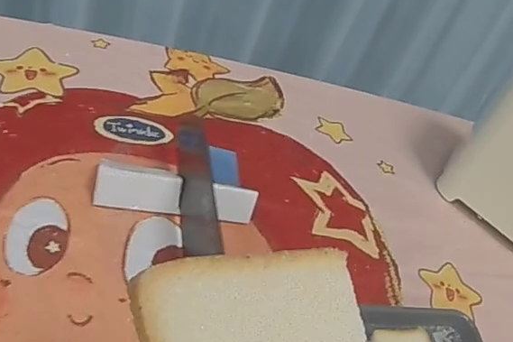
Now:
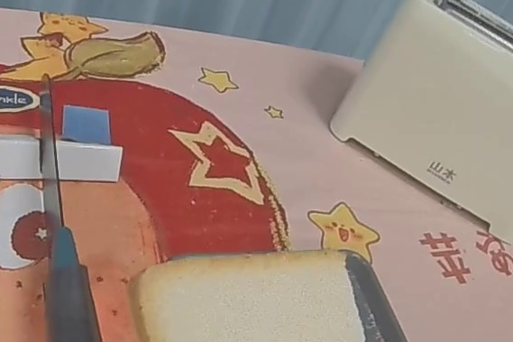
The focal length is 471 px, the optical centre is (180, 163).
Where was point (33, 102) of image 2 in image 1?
[166, 137]
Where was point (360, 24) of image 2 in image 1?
[450, 78]
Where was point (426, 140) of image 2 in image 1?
out of view
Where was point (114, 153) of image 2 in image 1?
[249, 197]
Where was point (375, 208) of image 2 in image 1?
[478, 271]
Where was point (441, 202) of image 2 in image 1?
out of view
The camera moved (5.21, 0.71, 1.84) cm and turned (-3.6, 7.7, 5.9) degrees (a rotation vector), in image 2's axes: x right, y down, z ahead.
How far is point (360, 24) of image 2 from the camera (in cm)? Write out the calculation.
In image 1: (450, 78)
Lens distortion: too large to triangulate
Depth ≈ 120.2 cm
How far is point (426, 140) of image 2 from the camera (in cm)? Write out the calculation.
In image 1: out of view, so can't triangulate
Depth ≈ 40.8 cm
